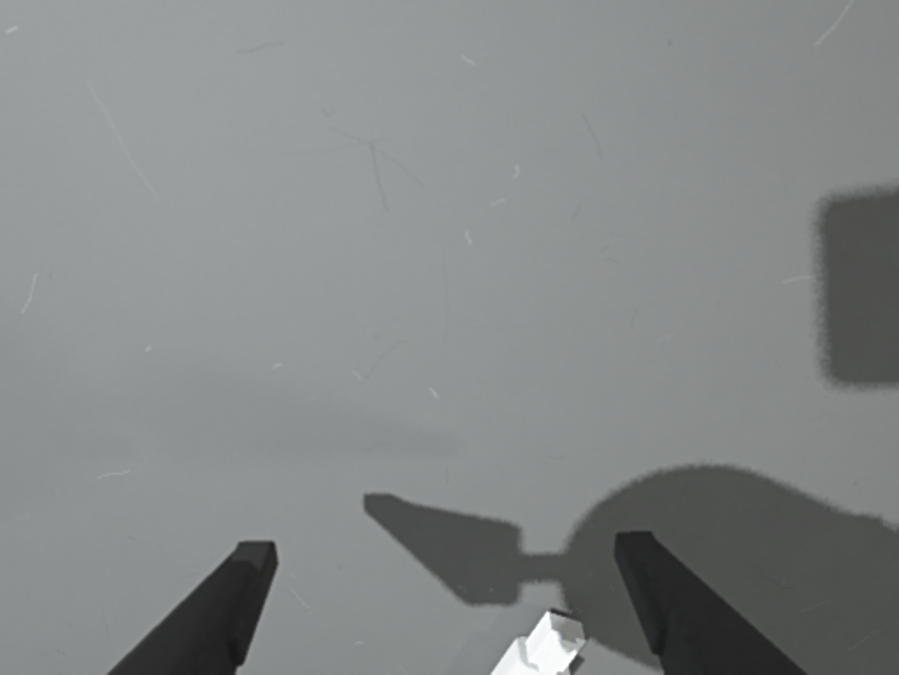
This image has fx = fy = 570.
[INFO] jaws-to-surface at column 624, row 610 translation: right by 55 millimeters, then down by 55 millimeters, then forward by 32 millimeters
[INFO] L/R offset from the jaws to the surface at column 887, row 160: right by 94 millimeters
[INFO] jaw tips to the surface at column 690, row 524 forward along the tool axis: 31 millimeters
[INFO] required lateral move for the surface at column 690, row 524: right
[INFO] the surface at column 887, row 160 vert. offset from the gripper's centerline, wrist cam: up by 79 millimeters
[INFO] the surface at column 887, row 160 depth along approach from the gripper tips: 25 millimeters
